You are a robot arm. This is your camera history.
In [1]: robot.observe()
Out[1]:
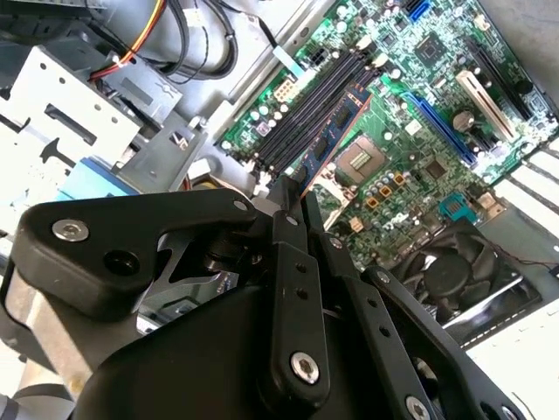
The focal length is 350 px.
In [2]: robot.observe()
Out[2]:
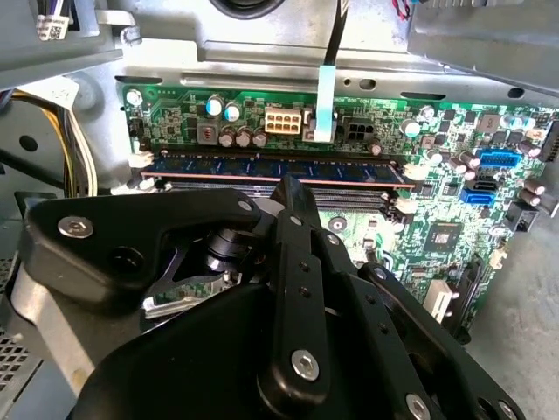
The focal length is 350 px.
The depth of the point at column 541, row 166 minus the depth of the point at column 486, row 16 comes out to 9.3 cm.
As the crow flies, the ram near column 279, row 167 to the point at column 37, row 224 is 12.7 cm.
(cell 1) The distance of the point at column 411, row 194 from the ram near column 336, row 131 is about 25.5 cm.
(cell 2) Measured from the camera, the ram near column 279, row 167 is 18.0 cm away.
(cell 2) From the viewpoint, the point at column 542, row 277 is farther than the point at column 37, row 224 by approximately 14.6 cm.
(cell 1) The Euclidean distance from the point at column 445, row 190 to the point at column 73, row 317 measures 38.0 cm.
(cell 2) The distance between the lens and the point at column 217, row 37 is 18.3 cm.
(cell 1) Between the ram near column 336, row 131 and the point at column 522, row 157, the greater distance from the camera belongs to the point at column 522, row 157.
